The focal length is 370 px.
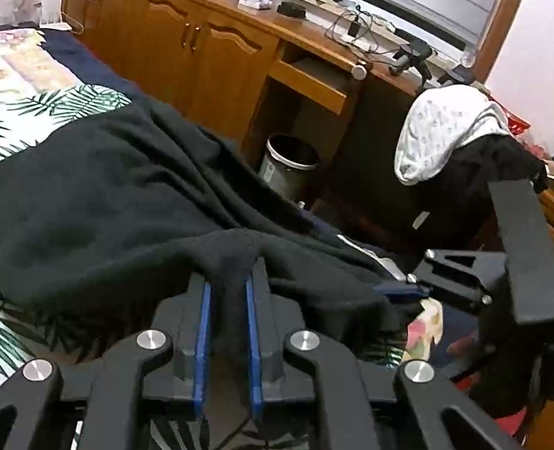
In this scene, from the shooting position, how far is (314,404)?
0.068 metres

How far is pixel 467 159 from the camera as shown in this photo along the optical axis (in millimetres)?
581

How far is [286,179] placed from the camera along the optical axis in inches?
58.42

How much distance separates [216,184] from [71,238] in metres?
0.114

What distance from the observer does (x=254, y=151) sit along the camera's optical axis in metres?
1.536

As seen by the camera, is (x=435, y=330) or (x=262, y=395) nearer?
(x=262, y=395)

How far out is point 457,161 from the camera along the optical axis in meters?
0.595

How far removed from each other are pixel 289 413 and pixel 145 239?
0.190 meters

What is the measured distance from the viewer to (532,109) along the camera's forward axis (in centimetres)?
112.3

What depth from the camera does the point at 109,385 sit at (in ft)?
0.204

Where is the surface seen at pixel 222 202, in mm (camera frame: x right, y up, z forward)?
(-40, 16, 271)

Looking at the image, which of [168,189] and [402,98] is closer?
[168,189]

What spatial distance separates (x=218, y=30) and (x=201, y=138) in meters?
1.217

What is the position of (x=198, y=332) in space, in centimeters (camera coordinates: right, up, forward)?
(-1.8, -2.6, 8.4)

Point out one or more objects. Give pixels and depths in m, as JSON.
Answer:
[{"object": "wooden counter", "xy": [215, 40], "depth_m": 1.310}]

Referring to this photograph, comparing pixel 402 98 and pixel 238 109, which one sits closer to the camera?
pixel 402 98

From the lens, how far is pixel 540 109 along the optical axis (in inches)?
43.20

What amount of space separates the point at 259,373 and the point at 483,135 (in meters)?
0.643
